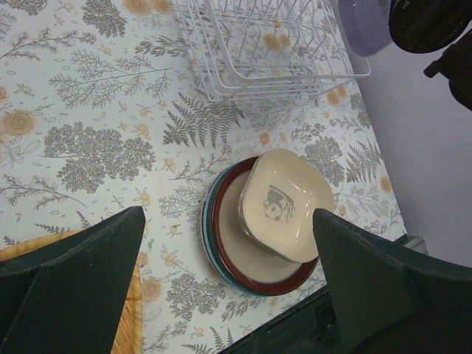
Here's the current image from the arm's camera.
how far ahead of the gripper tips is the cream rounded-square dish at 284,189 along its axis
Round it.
19 cm
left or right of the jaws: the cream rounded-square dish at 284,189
right
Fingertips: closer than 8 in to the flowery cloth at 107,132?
no
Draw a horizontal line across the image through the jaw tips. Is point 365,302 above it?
no
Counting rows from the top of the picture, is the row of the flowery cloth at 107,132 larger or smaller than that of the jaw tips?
smaller
